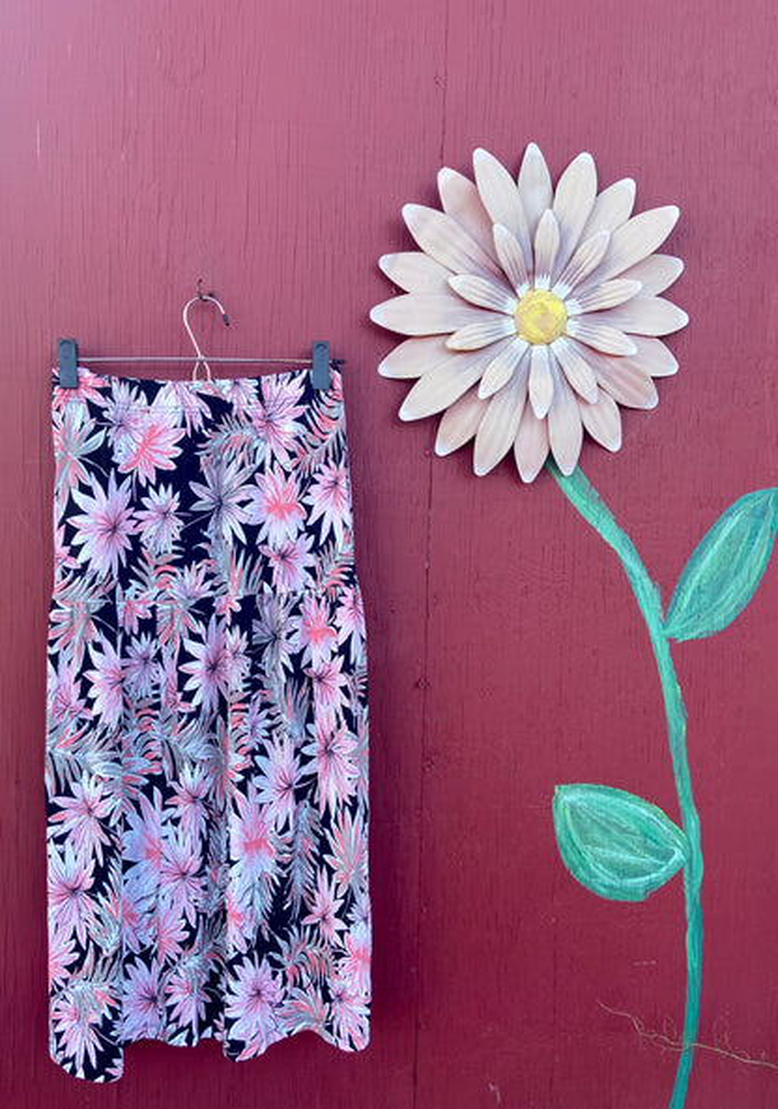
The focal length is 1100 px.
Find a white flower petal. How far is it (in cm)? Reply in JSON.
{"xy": [575, 204], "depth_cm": 137.6}
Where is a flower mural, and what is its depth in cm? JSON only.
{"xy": [532, 311], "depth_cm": 138.2}
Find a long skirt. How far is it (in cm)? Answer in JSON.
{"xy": [202, 722], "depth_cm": 132.1}
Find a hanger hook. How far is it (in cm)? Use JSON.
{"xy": [191, 331], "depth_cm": 138.4}
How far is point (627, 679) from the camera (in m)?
1.476
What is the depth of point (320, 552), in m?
1.322
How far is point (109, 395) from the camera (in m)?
1.294
